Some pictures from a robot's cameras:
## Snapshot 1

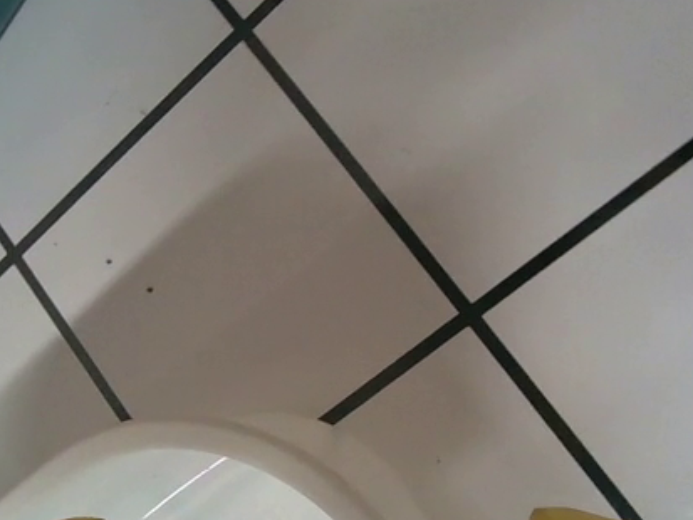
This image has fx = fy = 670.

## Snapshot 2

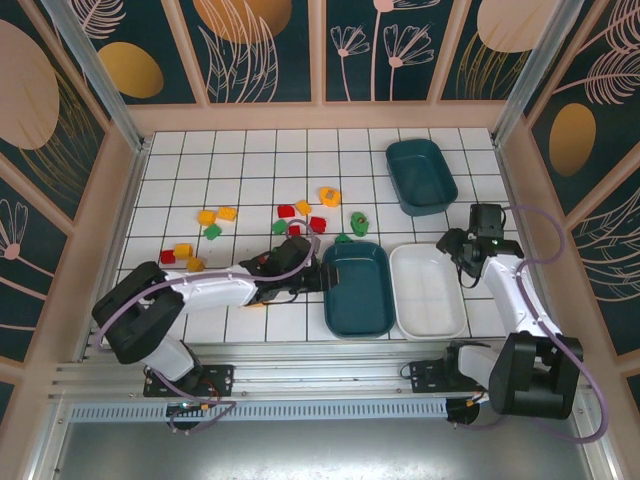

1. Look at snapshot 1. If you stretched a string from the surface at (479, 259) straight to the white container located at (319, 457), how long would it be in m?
0.068
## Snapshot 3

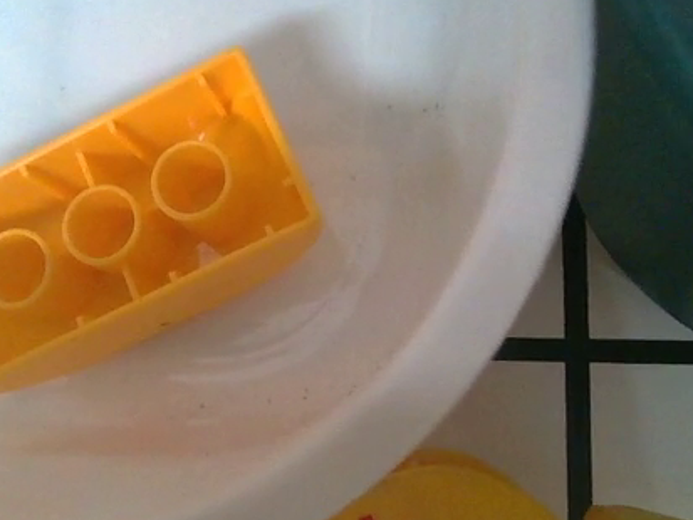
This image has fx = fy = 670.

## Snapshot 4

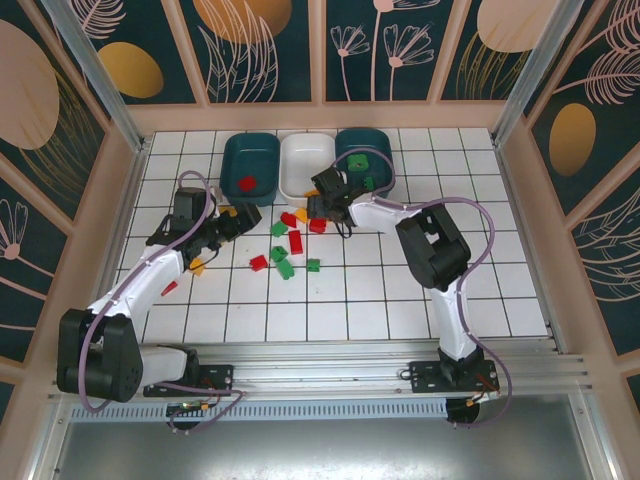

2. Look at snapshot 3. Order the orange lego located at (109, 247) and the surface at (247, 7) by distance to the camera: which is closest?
orange lego located at (109, 247)
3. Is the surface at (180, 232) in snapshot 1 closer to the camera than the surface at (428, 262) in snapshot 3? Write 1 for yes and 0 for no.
0
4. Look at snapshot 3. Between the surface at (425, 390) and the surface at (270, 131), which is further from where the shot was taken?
surface at (270, 131)
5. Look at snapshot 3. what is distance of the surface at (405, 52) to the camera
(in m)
0.126
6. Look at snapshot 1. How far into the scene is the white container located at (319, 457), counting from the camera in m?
0.177
